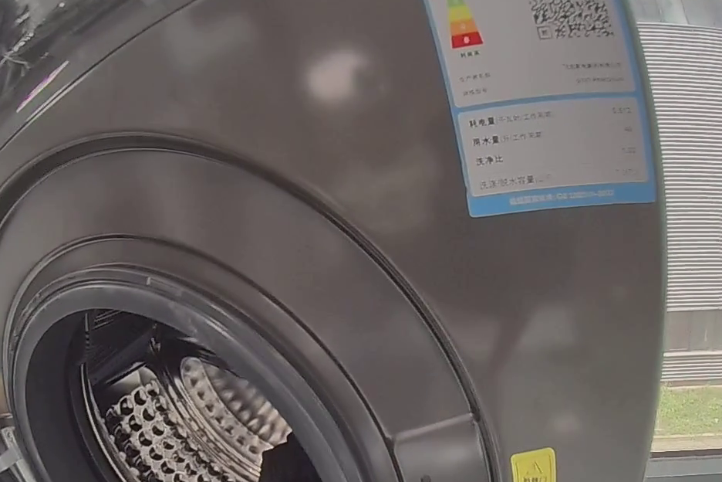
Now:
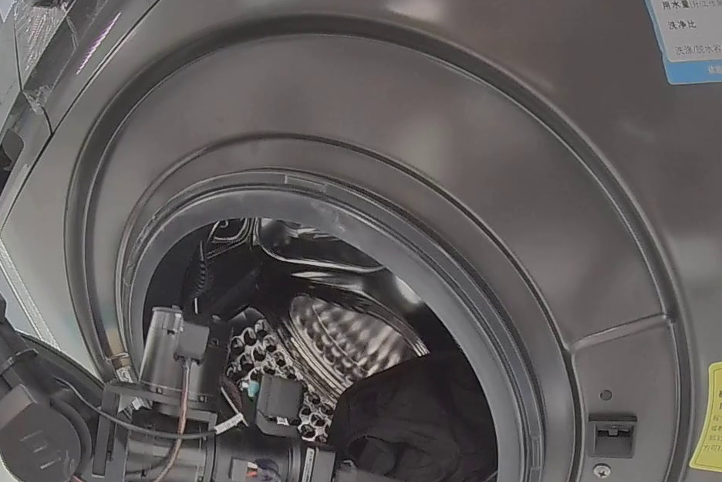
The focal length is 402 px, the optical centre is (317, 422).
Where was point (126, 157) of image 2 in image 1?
[17, 234]
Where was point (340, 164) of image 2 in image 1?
[194, 272]
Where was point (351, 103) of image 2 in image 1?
[204, 219]
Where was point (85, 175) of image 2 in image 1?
out of view
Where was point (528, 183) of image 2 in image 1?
[347, 300]
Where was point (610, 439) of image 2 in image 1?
out of view
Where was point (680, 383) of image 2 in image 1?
[491, 471]
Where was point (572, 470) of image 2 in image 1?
out of view
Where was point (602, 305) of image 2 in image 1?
[416, 405]
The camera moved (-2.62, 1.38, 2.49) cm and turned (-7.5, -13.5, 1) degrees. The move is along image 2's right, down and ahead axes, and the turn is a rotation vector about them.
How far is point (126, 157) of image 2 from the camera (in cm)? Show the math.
In image 1: (17, 234)
Lens distortion: too large to triangulate
Depth by eye ≈ 19.3 cm
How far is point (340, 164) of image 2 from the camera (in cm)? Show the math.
In image 1: (194, 272)
Lens distortion: too large to triangulate
Depth by eye ≈ 14.7 cm
